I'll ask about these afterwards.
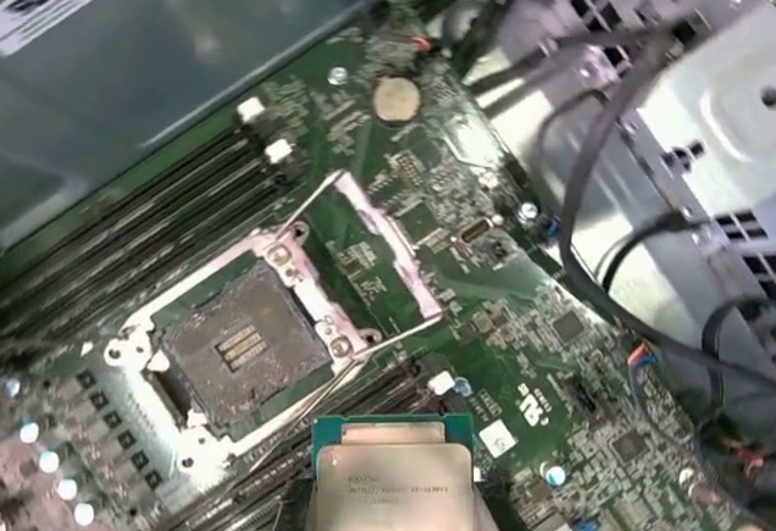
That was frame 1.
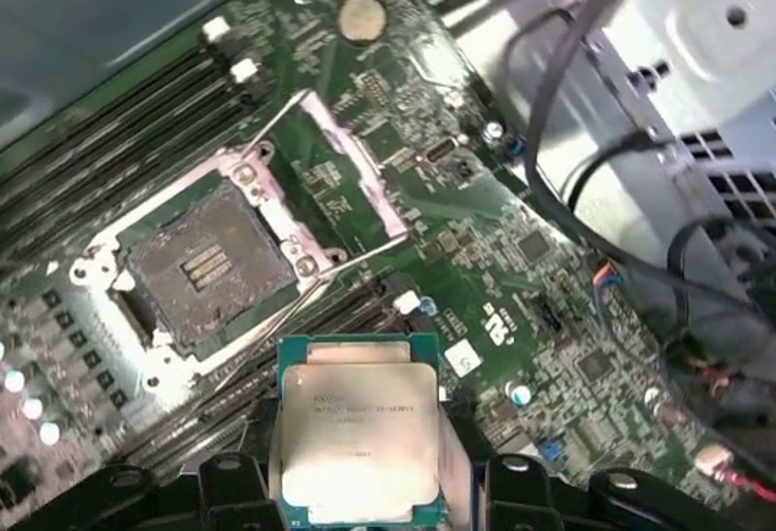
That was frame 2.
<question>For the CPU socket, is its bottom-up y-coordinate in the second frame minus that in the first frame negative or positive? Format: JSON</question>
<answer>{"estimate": "positive"}</answer>
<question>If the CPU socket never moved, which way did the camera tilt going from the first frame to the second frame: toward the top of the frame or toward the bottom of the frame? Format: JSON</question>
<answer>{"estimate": "toward the bottom of the frame"}</answer>
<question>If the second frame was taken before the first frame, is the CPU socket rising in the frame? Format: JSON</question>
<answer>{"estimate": "no"}</answer>
